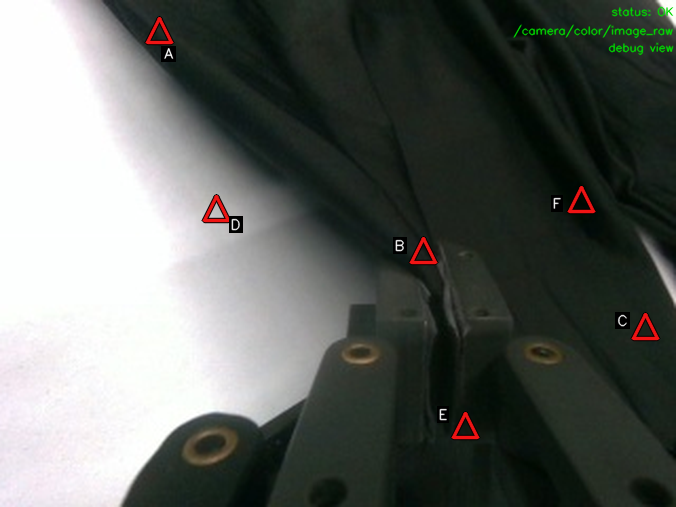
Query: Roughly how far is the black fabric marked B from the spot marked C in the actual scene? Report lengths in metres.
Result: 0.126
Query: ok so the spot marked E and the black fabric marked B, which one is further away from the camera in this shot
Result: black fabric marked B
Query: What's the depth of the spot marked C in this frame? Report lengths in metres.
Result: 0.170
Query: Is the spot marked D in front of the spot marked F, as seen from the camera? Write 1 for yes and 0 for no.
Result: 1
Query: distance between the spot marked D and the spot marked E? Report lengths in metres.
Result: 0.096
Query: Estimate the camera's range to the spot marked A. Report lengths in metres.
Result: 0.135
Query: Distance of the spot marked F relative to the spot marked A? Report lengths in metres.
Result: 0.165
